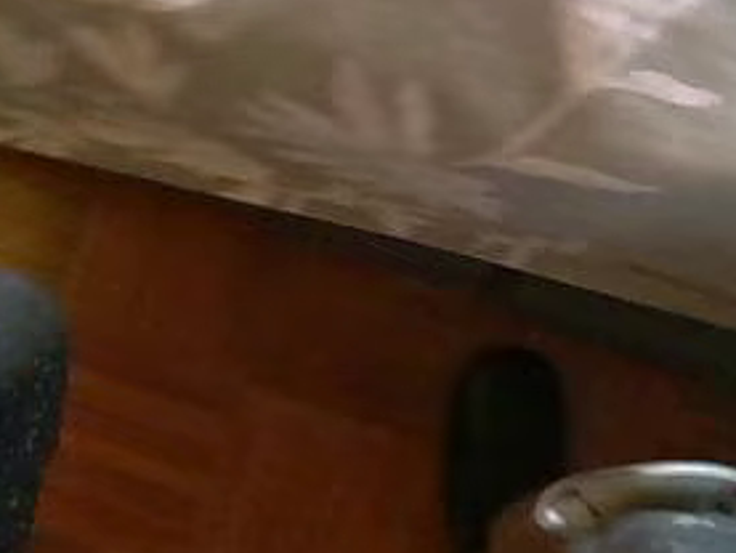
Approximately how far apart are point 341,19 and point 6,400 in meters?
0.199

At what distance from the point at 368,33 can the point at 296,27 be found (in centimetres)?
1.9

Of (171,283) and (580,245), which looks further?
(171,283)

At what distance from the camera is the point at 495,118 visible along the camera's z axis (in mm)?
275

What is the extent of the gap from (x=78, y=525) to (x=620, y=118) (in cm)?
53.4

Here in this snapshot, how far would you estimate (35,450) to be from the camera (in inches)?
3.62

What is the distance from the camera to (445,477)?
0.675m

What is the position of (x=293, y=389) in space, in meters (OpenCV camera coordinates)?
(-0.048, 0.072, 0.678)

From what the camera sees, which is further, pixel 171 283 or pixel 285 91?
pixel 171 283

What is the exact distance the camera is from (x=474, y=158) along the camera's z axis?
293mm

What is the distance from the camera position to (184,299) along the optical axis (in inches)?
26.81

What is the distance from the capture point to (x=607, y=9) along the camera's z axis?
9.65 inches

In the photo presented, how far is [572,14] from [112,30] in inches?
4.97

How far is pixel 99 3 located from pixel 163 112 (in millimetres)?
45

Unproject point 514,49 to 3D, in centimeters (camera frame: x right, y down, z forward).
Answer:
(3.5, -5.5, 25.8)

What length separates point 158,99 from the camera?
1.035ft

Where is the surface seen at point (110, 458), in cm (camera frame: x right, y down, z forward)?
(-16.8, 11.8, 68.6)

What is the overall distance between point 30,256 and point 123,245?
6.1cm

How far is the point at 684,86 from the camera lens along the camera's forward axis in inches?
9.83

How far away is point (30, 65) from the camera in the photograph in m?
0.322
